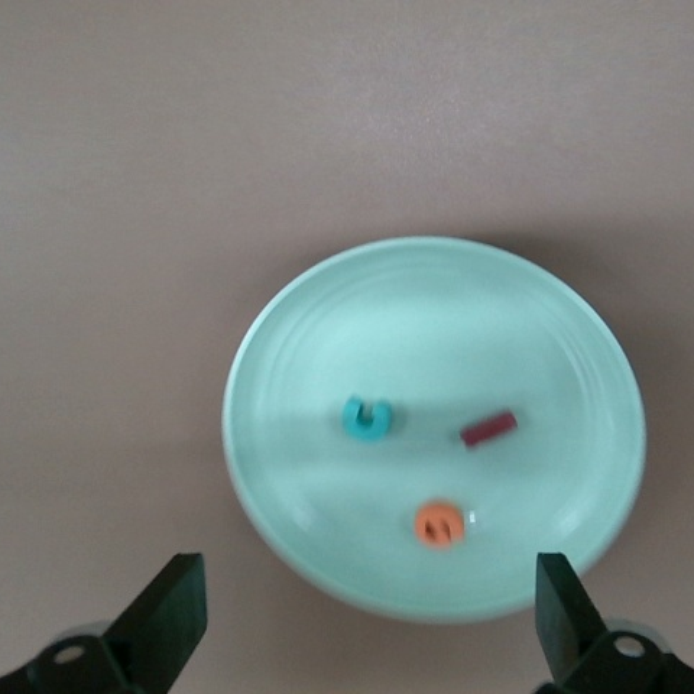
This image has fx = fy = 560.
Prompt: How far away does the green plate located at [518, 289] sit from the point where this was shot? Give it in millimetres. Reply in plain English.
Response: The distance from the camera to the green plate is 248 mm.

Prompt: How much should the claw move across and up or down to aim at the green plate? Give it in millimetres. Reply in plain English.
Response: The end effector points straight at the green plate after shifting 59 mm right and 83 mm up.

